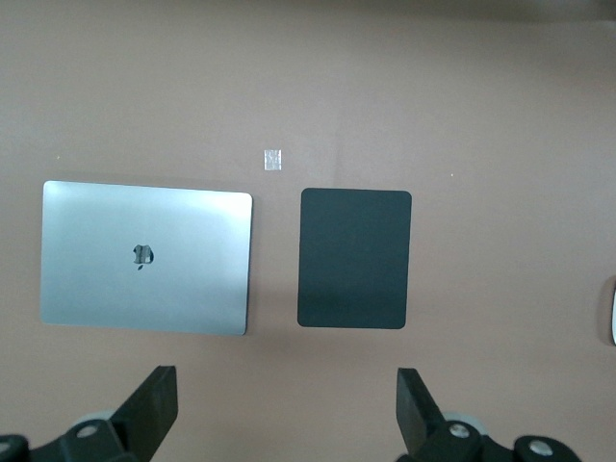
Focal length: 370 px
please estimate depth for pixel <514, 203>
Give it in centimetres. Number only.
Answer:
55.3
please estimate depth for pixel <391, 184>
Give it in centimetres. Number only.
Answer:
55.0
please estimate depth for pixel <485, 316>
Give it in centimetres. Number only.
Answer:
56.4
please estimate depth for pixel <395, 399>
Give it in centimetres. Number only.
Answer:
57.1
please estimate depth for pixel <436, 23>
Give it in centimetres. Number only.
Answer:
53.5
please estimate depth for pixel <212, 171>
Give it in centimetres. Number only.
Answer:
54.6
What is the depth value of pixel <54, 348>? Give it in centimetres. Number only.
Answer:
56.2
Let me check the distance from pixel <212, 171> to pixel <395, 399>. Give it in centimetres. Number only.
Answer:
44.2
